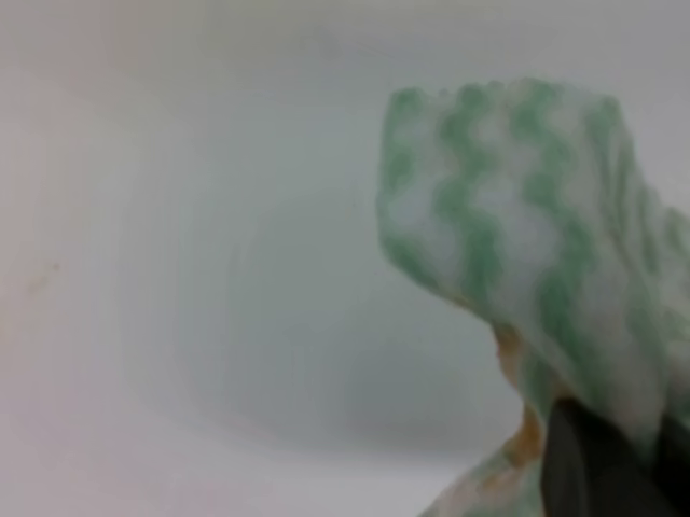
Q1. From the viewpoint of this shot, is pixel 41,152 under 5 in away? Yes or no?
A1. no

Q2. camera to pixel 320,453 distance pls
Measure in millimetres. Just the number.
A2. 266

